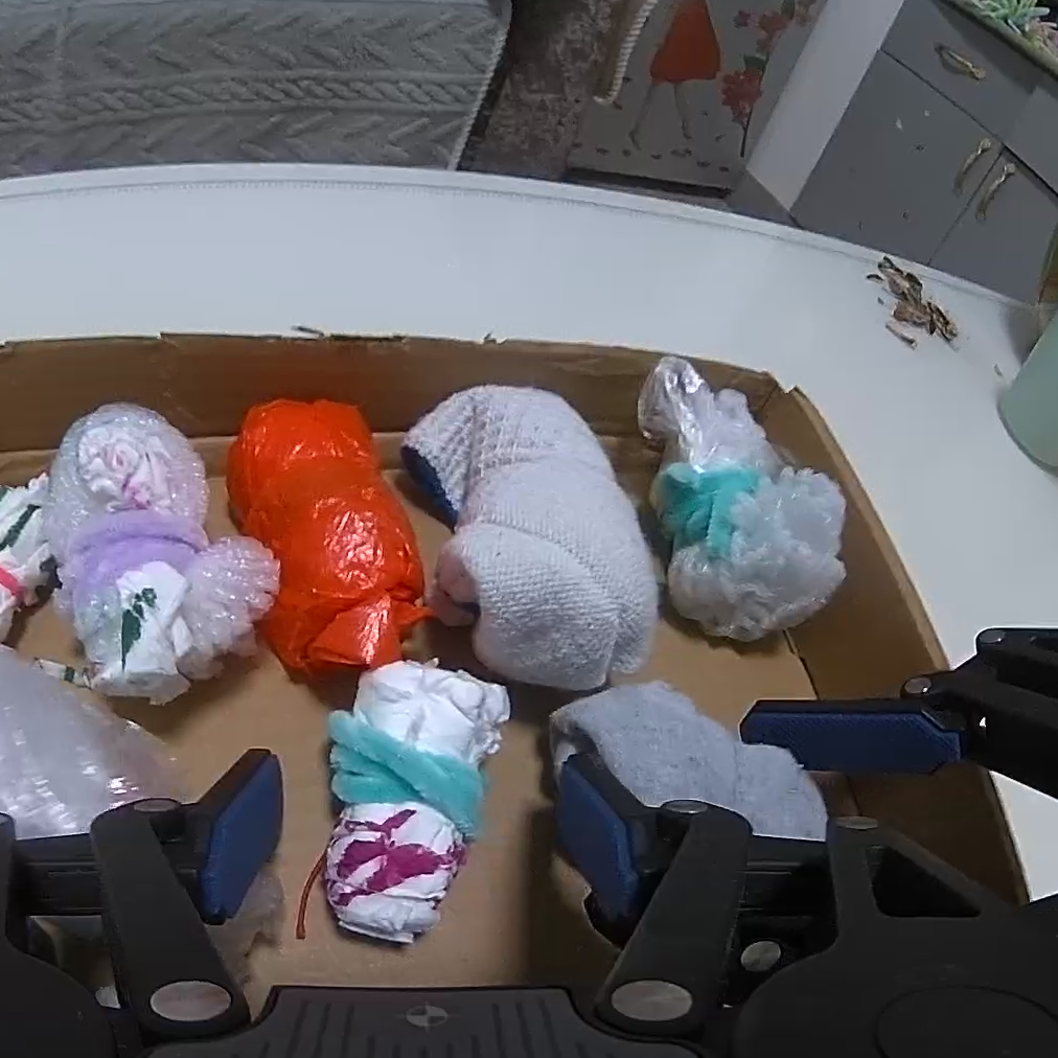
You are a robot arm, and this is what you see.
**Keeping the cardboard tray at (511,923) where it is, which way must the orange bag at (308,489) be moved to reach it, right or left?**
right

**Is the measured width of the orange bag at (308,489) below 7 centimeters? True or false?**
true

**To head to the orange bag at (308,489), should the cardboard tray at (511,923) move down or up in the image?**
up

